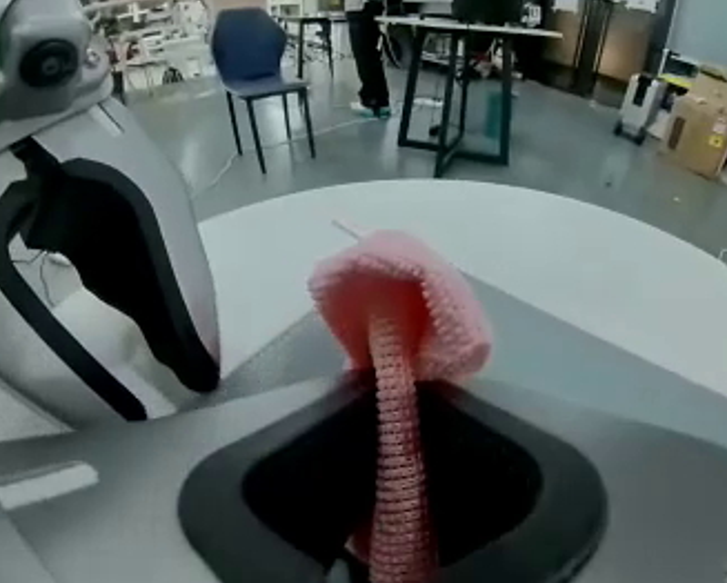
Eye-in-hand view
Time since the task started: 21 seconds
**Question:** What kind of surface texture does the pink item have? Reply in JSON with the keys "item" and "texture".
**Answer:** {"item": "pink fabric item", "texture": "ribbed or waffle-like"}

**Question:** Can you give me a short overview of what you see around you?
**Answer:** A pink piece of textured fabric is in the gripper right in front of me, over a white table with a rounded edge, and another grey and black gripper is on the left. Further back is a room with a grey floor, a blue chair, a table with dark legs and some cardboard boxes. Someone in dark trousers is standing near that table.

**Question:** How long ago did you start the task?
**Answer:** I started the task 21 seconds ago.

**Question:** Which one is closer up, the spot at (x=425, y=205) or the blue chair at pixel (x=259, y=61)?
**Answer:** The spot at (x=425, y=205).

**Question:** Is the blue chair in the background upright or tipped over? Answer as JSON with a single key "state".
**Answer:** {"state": "upright"}

